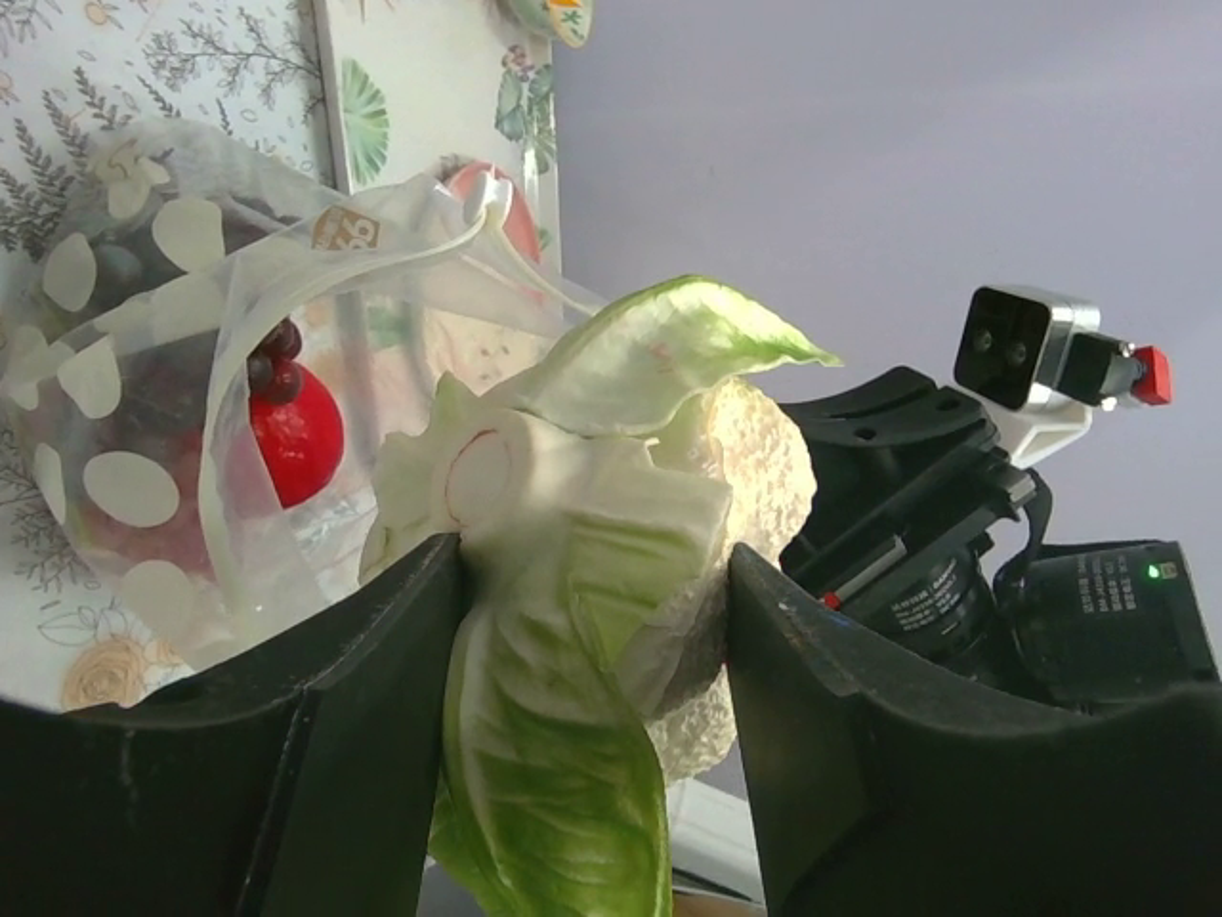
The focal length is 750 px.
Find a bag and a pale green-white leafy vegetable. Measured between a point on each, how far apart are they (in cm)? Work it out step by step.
Bag: at (128, 467), depth ≈ 24.9 cm
Pale green-white leafy vegetable: at (600, 482), depth ≈ 13.4 cm
Gap across the image ≈ 15.7 cm
Depth gap = 24.9 - 13.4 = 11.5 cm
Distance = √(gap across the image² + depth gap²) = √(15.7² + 11.5²) = 19.5 cm
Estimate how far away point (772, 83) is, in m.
0.70
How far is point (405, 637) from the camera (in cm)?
10.5
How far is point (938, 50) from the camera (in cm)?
65.6
